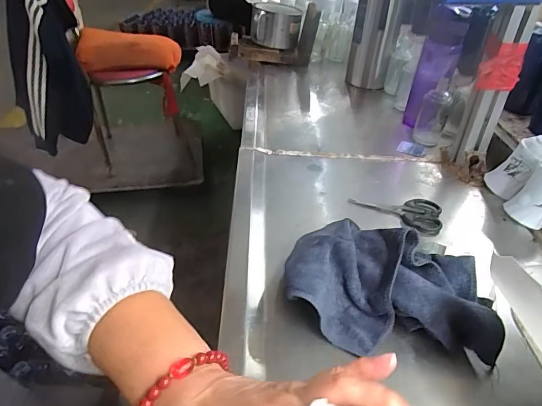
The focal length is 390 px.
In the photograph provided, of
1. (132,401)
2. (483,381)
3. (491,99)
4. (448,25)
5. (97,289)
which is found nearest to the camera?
(132,401)

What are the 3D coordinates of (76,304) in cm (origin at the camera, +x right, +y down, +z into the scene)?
(-12.7, 6.7, 27.1)

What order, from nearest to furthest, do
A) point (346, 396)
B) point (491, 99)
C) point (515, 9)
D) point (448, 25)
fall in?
point (346, 396) → point (515, 9) → point (491, 99) → point (448, 25)

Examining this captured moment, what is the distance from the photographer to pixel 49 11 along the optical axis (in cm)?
127.2

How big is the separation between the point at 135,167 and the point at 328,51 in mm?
986

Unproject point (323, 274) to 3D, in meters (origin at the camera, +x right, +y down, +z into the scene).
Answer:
(0.054, 0.073, 0.390)

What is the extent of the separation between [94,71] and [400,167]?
1.309m

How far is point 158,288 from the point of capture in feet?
1.010

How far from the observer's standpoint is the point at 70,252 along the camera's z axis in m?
0.295

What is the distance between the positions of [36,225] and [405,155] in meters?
0.591

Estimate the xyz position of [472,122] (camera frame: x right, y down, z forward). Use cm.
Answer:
(33.8, -13.6, 61.8)

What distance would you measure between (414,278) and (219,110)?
214.9cm

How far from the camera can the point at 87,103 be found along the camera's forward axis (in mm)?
1388

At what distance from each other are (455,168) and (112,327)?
60.5 cm

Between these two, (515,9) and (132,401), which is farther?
(515,9)

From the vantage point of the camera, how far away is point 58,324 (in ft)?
0.895

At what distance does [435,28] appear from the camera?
706mm

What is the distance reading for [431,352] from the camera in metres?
0.368

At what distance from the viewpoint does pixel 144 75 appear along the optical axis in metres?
1.513

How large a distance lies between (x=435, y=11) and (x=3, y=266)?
712mm

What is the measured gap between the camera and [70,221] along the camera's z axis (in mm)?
318

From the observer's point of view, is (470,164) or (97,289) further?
(470,164)

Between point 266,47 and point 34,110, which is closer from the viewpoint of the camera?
point 266,47
